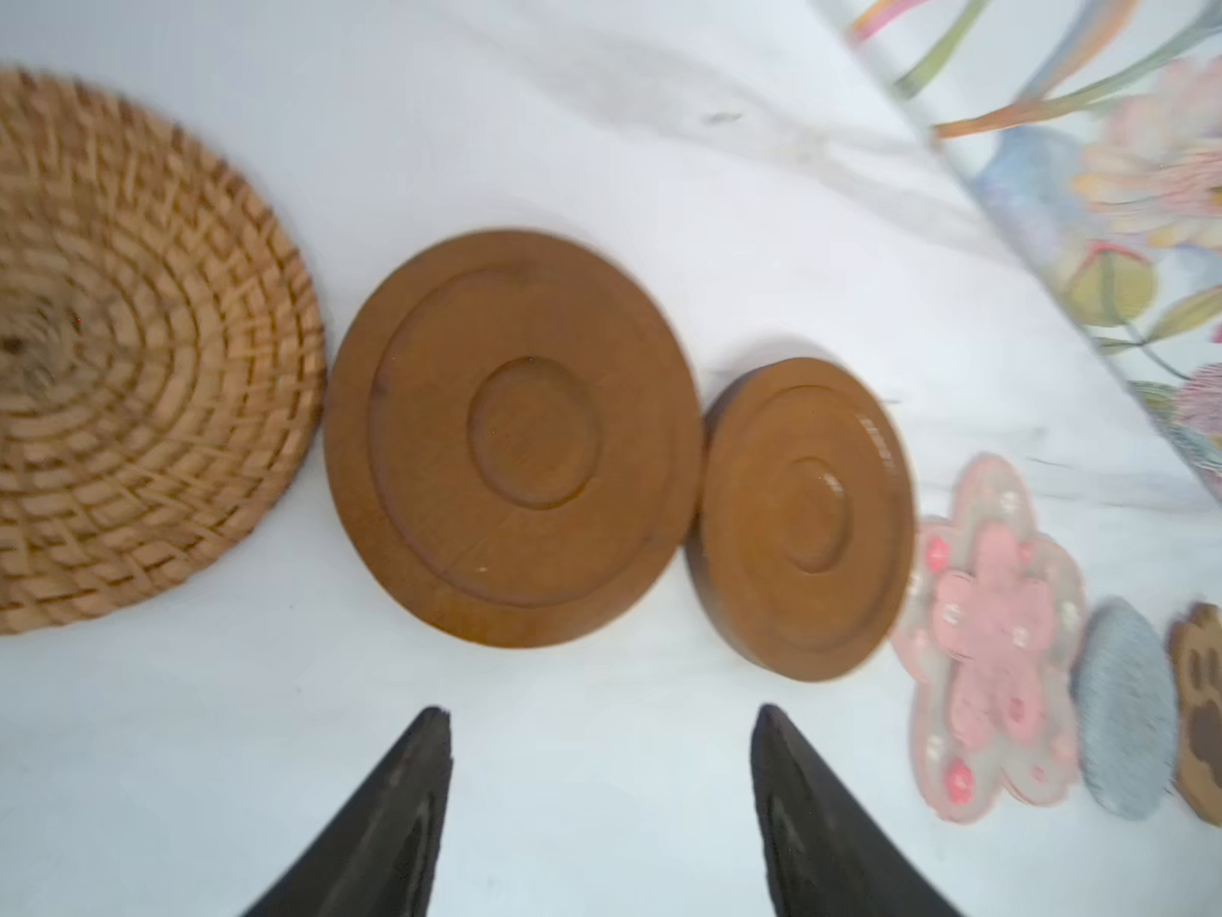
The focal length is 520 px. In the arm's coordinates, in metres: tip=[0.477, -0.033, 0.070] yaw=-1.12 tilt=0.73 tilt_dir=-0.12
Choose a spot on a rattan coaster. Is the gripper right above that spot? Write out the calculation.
Rattan coaster: pixel (102, 341)
Where the gripper would land: (508, 664)
Offset right in the image ≈ -0.092 m
Offset up in the image ≈ 0.074 m
Image right, in the arm's axes = (cos(yaw), sin(yaw)) = (cos(-1.12), sin(-1.12)) = (0.436, -0.900)
Image up, in the arm's axes = (-sin(yaw), cos(yaw)) = (0.900, 0.436)
Move = offset right × image right + offset up × image up = -0.092 × (0.436, -0.900) + 0.074 × (0.900, 0.436) = (0.026, 0.115) m
Goal = tip + move = (0.477, -0.033) + (0.026, 0.115) = (0.503, 0.082) m
Distance to move = √(0.026² + 0.115²) = 0.118 m
Lined up (within 0.02 m)? 0.118 ≥ 0.02, so no
